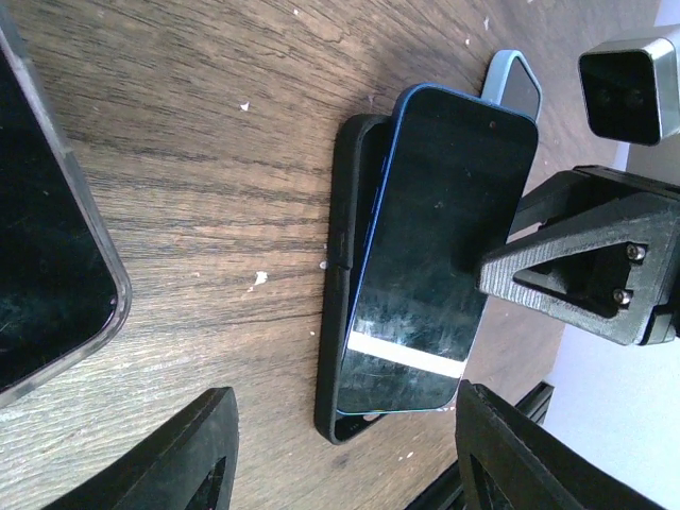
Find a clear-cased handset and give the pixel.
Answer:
[43, 235]

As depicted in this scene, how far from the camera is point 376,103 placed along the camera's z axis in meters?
0.172

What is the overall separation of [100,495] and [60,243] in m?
0.056

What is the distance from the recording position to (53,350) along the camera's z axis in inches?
3.61

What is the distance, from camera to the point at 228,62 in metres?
0.117

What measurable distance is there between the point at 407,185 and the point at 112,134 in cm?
10.5

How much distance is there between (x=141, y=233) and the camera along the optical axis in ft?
0.365

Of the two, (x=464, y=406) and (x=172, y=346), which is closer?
(x=464, y=406)

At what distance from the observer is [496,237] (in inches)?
7.47

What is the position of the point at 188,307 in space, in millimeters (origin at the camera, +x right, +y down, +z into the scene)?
(-48, 15, 128)

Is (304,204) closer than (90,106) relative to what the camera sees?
No

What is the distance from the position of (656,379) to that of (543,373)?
0.183 meters

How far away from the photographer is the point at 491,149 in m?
0.175

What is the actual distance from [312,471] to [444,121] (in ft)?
0.572

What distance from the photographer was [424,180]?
0.169m

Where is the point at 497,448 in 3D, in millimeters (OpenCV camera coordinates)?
(26, 33, 71)

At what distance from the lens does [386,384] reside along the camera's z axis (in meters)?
0.196

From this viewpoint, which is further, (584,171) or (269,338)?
(584,171)
